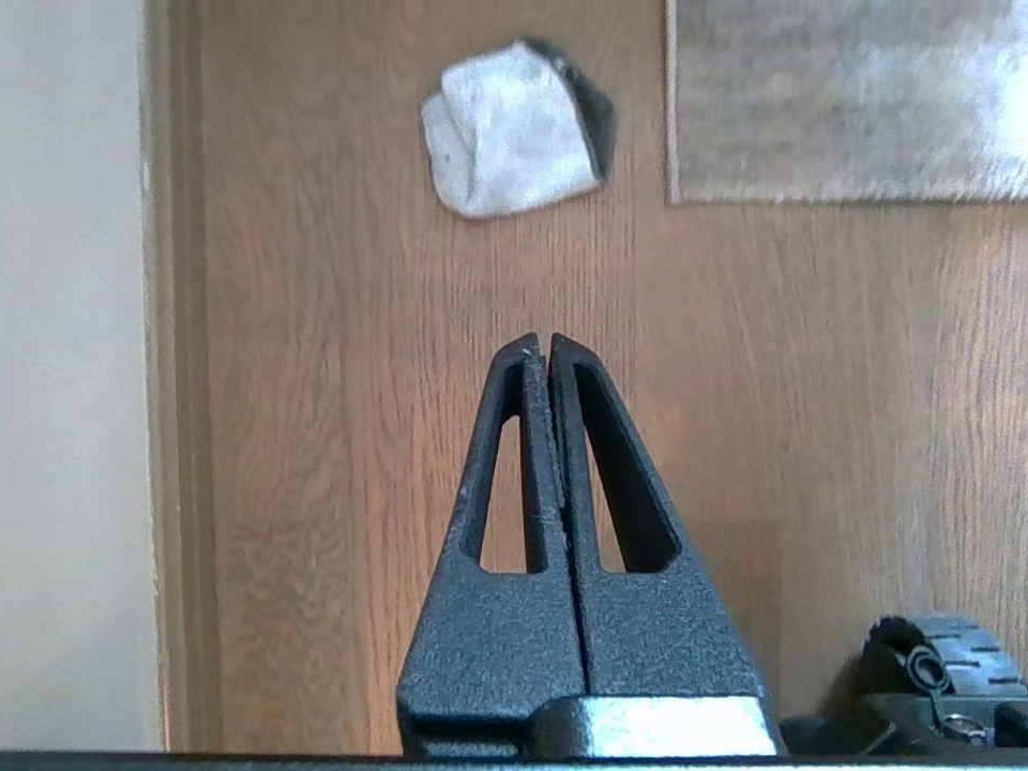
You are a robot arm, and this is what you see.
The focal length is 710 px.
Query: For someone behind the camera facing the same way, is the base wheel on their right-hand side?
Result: yes
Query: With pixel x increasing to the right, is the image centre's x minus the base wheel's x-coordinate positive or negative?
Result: negative
